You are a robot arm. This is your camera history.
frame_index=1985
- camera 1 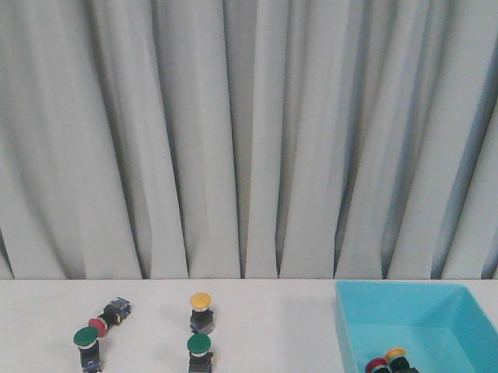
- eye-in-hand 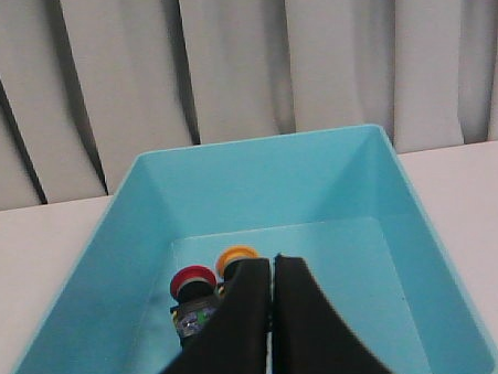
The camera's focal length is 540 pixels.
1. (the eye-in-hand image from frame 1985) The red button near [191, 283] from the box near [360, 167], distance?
About 20.2 cm.
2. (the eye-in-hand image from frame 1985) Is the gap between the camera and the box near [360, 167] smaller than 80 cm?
Yes.
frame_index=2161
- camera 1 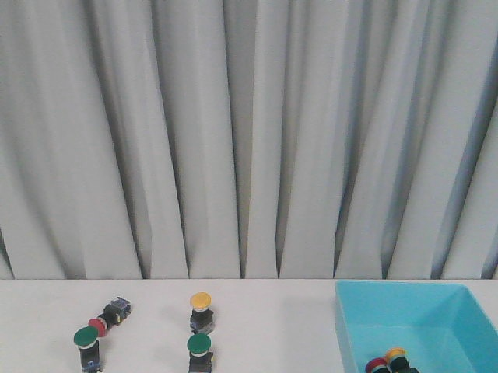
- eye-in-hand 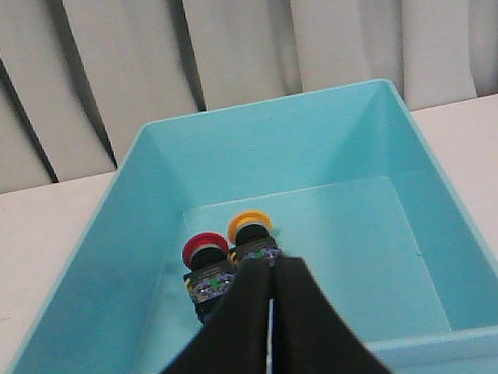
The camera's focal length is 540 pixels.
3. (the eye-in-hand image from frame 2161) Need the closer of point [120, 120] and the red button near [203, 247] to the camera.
The red button near [203, 247].
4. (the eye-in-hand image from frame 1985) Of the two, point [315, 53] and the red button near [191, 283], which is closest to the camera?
The red button near [191, 283].
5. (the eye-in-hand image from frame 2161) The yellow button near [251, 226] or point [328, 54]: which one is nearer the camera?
The yellow button near [251, 226].
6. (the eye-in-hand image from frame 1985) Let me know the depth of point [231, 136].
About 65.9 cm.
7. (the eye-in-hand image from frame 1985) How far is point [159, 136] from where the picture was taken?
About 66.4 cm.
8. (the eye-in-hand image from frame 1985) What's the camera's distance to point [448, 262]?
About 30.8 cm.
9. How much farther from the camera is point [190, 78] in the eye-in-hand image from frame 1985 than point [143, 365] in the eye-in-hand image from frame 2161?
26.0 cm.
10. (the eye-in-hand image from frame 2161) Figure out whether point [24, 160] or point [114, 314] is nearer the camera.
Point [114, 314].
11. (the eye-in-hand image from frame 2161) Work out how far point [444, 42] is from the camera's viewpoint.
About 61.7 cm.
